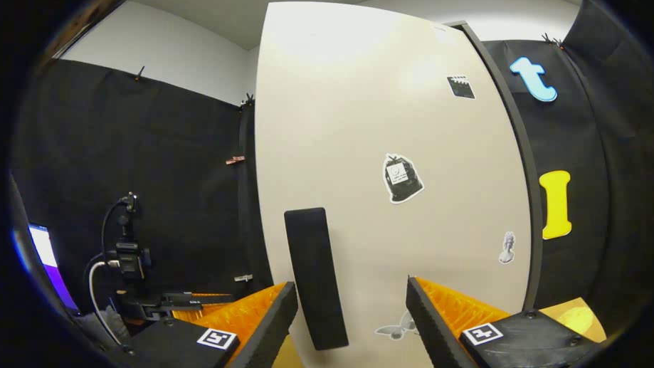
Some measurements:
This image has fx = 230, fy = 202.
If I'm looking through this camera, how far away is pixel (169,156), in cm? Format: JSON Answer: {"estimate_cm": 98.7}
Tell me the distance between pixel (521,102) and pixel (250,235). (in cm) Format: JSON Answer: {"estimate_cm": 140.1}
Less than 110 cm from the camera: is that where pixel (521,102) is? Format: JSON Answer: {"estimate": true}
